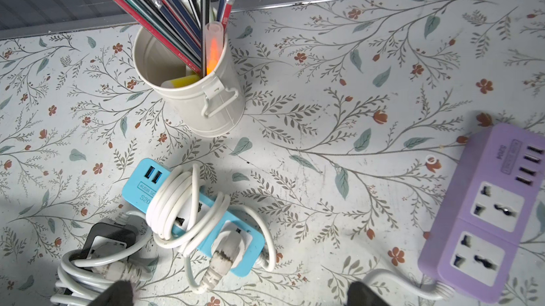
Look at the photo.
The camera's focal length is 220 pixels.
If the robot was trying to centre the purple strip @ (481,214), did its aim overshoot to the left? yes
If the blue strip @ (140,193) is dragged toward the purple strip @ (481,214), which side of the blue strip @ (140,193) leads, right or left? right
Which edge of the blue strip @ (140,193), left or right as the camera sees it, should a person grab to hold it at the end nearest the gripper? right
